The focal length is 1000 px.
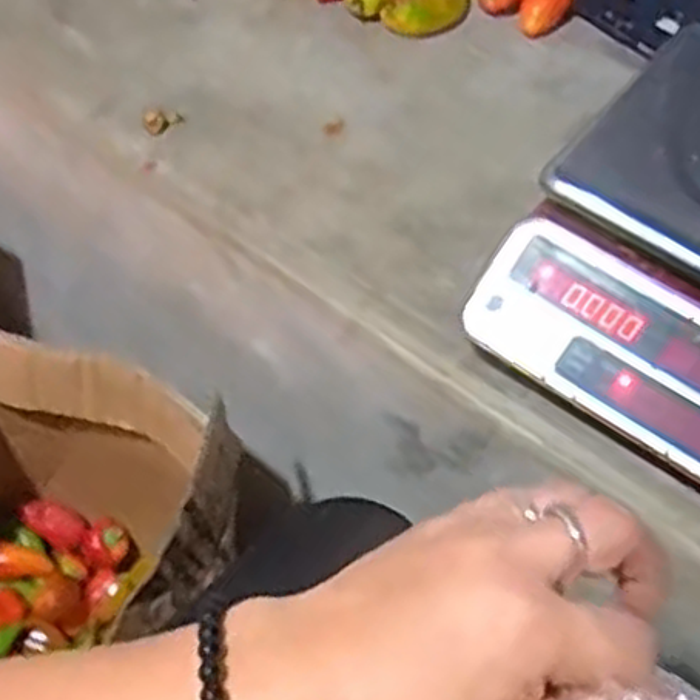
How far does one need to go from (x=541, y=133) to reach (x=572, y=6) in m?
0.195

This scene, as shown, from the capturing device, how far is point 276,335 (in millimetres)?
757

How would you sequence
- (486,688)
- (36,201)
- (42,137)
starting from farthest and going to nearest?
(36,201), (42,137), (486,688)

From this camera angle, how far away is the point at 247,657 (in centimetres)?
31.0

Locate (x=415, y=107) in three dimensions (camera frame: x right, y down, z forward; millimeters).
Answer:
(53, -196, 805)

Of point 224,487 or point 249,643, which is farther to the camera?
point 224,487

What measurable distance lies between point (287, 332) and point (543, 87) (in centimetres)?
30.0

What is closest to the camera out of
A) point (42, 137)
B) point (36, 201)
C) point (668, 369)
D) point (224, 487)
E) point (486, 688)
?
point (486, 688)

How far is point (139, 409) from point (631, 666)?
0.540 metres

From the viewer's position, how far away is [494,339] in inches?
24.82

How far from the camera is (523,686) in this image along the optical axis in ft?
0.964

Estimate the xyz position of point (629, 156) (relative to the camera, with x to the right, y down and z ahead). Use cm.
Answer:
(17.4, -12.0, 62.7)

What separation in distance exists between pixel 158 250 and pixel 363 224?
6.86 inches

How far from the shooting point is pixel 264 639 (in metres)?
0.315

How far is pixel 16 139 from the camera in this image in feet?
2.827

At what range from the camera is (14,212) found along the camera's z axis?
0.968 metres

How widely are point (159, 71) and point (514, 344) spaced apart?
0.374 m

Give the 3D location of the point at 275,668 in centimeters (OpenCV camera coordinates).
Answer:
(-2.3, 9.6, 30.6)

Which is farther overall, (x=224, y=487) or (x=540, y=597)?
(x=224, y=487)

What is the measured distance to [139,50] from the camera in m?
0.812

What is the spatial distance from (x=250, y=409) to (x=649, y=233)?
39.2cm

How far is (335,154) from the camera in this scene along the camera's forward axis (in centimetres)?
76.9

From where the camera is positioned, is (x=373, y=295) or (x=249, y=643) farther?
(x=373, y=295)
